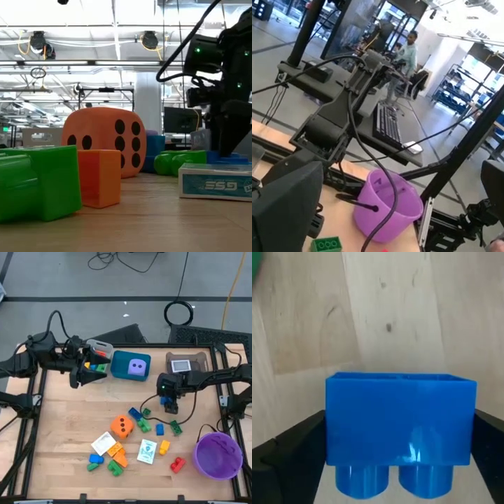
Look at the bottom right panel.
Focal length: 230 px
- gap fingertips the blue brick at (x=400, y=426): 0.017m
